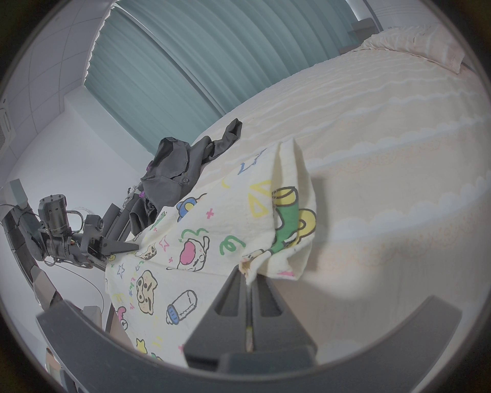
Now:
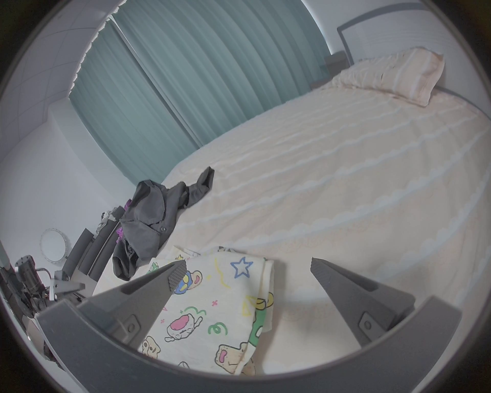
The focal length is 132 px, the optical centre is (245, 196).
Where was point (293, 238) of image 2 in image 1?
[358, 156]
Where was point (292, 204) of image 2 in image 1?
[346, 128]
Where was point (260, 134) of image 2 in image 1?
[291, 88]
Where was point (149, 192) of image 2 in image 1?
[172, 149]
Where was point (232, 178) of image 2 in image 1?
[264, 123]
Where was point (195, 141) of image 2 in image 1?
[218, 110]
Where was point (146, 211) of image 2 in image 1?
[168, 166]
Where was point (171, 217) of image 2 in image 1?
[194, 168]
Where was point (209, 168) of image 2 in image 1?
[236, 120]
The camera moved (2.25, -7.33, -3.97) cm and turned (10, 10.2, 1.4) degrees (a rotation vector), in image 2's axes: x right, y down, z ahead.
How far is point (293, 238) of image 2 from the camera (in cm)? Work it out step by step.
Match in image 1: (358, 156)
Lens distortion: too large to triangulate
Depth ≈ 15.8 cm
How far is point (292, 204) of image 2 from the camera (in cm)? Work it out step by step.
Match in image 1: (346, 128)
Lens distortion: too large to triangulate
Depth ≈ 19.7 cm
